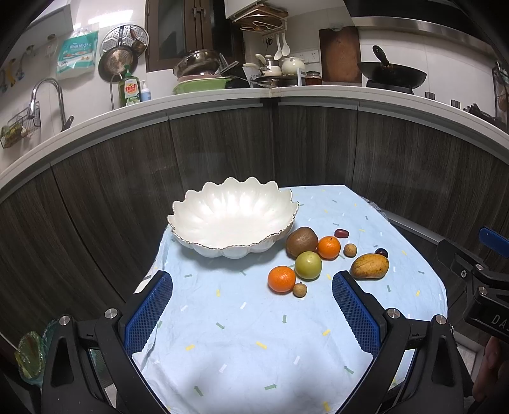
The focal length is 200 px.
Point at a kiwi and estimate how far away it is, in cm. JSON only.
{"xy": [301, 241], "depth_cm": 34.8}
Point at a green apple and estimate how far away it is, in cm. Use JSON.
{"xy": [307, 265], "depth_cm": 30.7}
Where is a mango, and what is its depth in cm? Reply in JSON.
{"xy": [369, 266], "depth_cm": 28.7}
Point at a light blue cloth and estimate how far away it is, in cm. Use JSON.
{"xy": [254, 334], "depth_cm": 24.2}
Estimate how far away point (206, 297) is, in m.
0.300
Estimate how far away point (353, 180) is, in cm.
61.5
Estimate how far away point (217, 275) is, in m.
0.345
